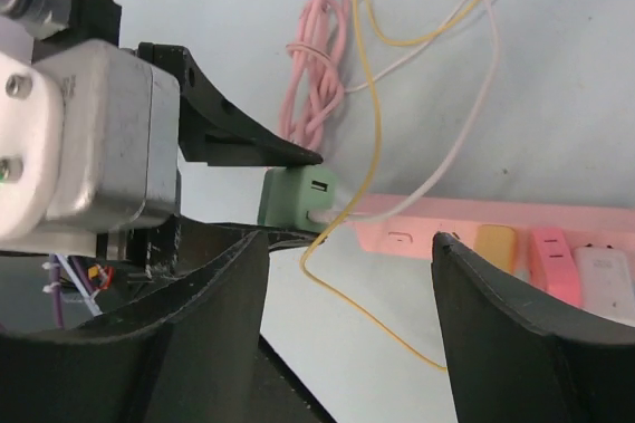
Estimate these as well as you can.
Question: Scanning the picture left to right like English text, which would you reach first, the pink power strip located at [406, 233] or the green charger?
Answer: the green charger

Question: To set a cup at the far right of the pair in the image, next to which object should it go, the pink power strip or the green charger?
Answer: the pink power strip

